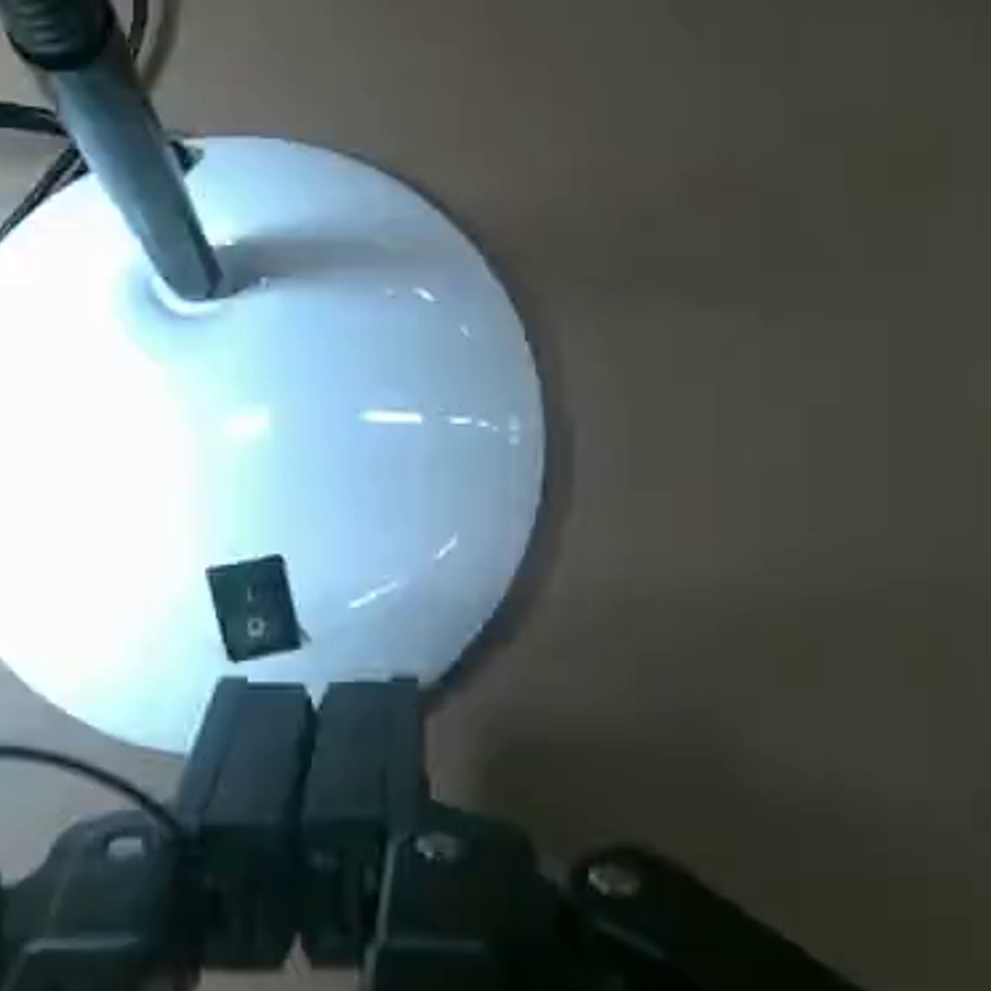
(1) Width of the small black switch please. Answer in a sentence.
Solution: The real width of the small black switch is roughly 1.6 centimetres.
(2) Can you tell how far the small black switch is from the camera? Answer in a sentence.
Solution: From the lens, the small black switch is about 21.1 centimetres away.
